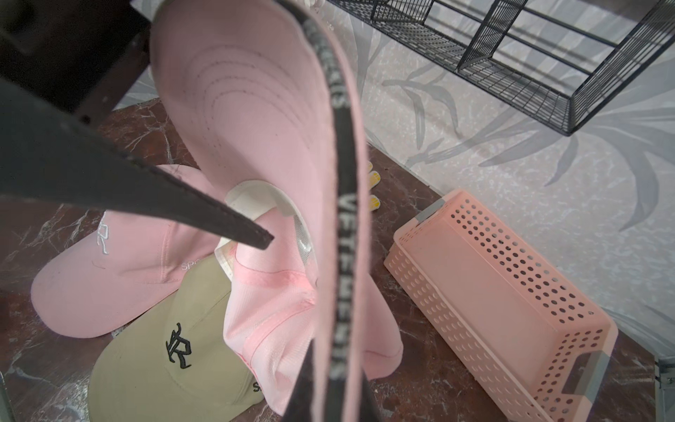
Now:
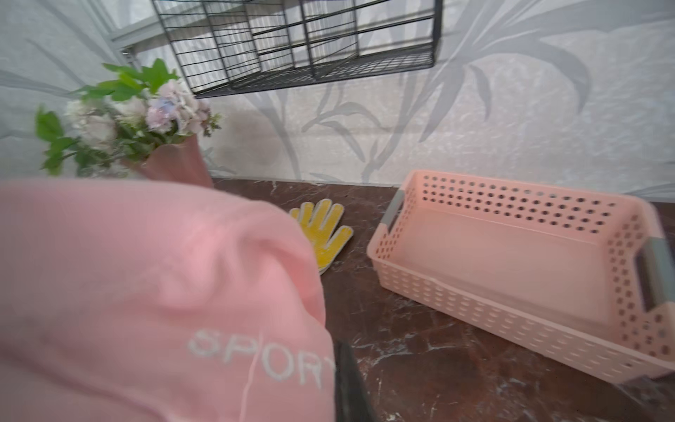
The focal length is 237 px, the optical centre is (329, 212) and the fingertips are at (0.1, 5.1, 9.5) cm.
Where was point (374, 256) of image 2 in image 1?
[397, 240]
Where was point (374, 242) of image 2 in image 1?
[403, 230]
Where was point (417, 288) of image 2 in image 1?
[415, 284]
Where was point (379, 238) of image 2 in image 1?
[408, 229]
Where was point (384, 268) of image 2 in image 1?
[399, 254]
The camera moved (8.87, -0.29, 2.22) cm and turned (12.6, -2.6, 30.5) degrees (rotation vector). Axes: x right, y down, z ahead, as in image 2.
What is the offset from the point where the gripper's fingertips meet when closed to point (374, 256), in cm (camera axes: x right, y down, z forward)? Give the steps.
In image 1: (397, 240)
Lens distortion: small
Corrected for the turn = (397, 240) rotated by (-12.6, 2.6, -30.5) degrees = (430, 249)
Disparity in x = 430 - 374 = 56 px
Pixels from centre = 430 - 329 = 101 px
Depth = (focal length * move right - pixels from centre * move ahead) / disparity = (237 * 8.87 - 101 * 2.22) / 56 = (2102.19 - 224.22) / 56 = 1877.97 / 56 = 33.5 cm
Right of the camera: about 6.3 cm
Down from the camera: about 5.8 cm
Offset = (right, down, depth) - fingertips = (6.3, 5.8, 33.5) - (0.1, 5.1, 9.5) = (6.2, 0.7, 24.0) cm
Would closing now pinch that exact spot? no
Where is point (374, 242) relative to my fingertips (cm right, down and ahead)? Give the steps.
In image 1: (403, 230)
Lens distortion: small
Corrected for the turn = (403, 230) rotated by (-12.6, 2.6, -30.5) degrees = (429, 237)
Disparity in x = 429 - 374 = 55 px
Pixels from centre = 429 - 329 = 100 px
Depth = (focal length * move right - pixels from centre * move ahead) / disparity = (237 * 8.87 - 100 * 2.22) / 55 = (2102.19 - 222) / 55 = 1880.19 / 55 = 34.2 cm
Right of the camera: about 6.5 cm
Down from the camera: about 4.1 cm
Offset = (right, down, depth) - fingertips = (6.5, 4.1, 34.2) - (0.1, 5.1, 9.5) = (6.4, -1.0, 24.7) cm
Would closing now pinch that exact spot? no
